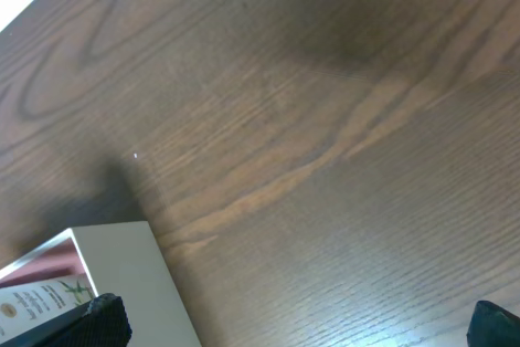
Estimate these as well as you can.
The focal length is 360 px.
Prompt: Should you shift left or right to be lined up with the white tube seen at x=9, y=309?
Response: left

Prompt: How much reach is still needed along the approach axis to get level with the white tube seen at x=9, y=309, in inches? Say it as you would aloud.
Response: five inches

